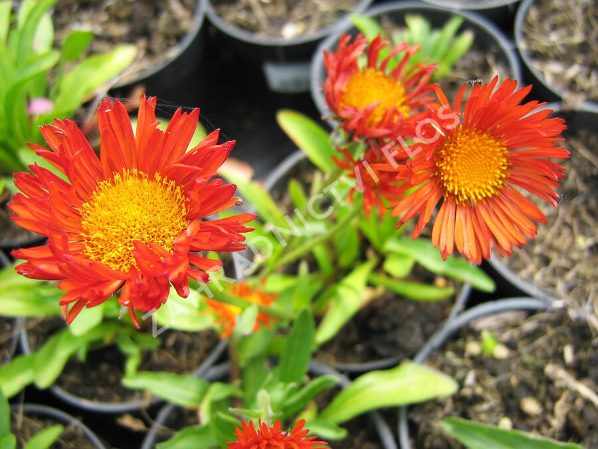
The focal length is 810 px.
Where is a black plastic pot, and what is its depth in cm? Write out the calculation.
Location: (117, 405)
Opposite edges: (52, 391), (217, 359)
Size in pixels = sqrt((217 - 52)**2 + (391 - 359)**2) = 168 px
Actual size ~ 7.2 cm
Distance from the camera = focal length * actual size / size in pixels = 810 * 7.2 / 168 = 34.7 cm
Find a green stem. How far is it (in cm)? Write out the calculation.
Location: (314, 241)
Opposite edges: (258, 278), (361, 209)
Size in pixels = sqrt((361 - 258)**2 + (278 - 209)**2) = 124 px
Actual size ~ 4.8 cm
Distance from the camera = focal length * actual size / size in pixels = 810 * 4.8 / 124 = 31.4 cm
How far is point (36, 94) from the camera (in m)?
0.383
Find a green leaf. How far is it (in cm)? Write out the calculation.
Location: (388, 391)
Opposite edges: (320, 414), (450, 378)
Size in pixels = sqrt((450 - 320)**2 + (414 - 378)**2) = 135 px
Actual size ~ 5.4 cm
Distance from the camera = focal length * actual size / size in pixels = 810 * 5.4 / 135 = 32.4 cm
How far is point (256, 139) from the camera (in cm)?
48.1
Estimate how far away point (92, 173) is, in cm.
25.0
